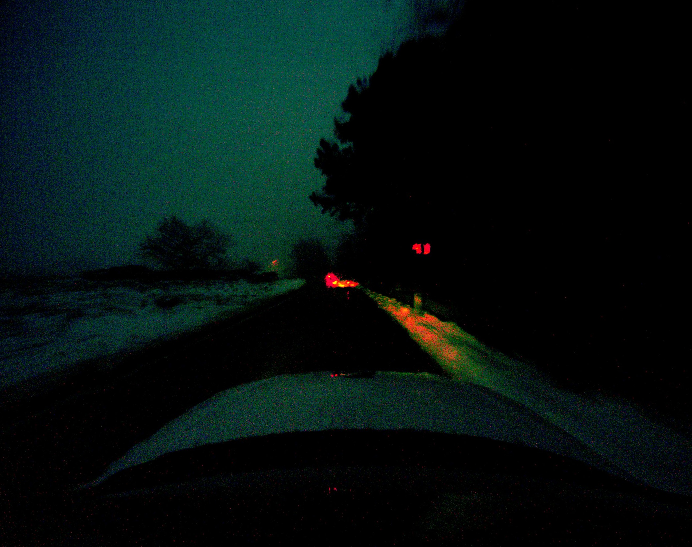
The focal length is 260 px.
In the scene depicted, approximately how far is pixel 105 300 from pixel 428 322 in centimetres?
1571

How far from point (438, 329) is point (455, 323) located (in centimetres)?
60

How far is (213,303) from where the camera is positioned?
38.5 ft

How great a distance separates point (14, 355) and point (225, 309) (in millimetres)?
5946

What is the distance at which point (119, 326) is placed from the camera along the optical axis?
7039mm

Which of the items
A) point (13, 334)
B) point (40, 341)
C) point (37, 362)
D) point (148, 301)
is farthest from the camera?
point (148, 301)

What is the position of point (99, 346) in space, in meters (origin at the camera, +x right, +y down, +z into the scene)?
(-5.30, 1.54, 5.47)

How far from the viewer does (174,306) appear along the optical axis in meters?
10.2

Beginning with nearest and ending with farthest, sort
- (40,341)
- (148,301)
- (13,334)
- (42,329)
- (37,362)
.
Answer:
(37,362) → (40,341) → (13,334) → (42,329) → (148,301)

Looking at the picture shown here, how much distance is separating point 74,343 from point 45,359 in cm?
99

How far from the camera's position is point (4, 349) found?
520 cm

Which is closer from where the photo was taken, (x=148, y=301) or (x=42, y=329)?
(x=42, y=329)

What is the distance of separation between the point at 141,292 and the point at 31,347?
16.9m

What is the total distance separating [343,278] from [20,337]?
1907 centimetres

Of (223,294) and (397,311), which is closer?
(397,311)

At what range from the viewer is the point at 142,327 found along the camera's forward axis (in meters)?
7.15

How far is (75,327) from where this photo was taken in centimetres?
703

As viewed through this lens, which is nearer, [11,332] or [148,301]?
[11,332]

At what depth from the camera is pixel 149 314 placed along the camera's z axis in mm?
8801

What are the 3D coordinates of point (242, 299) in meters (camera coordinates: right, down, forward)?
(-6.28, 1.55, 14.96)

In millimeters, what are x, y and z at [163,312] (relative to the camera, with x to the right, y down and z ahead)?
(-6698, 1425, 9268)

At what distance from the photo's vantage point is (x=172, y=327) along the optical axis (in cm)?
713

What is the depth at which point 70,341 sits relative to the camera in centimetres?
562
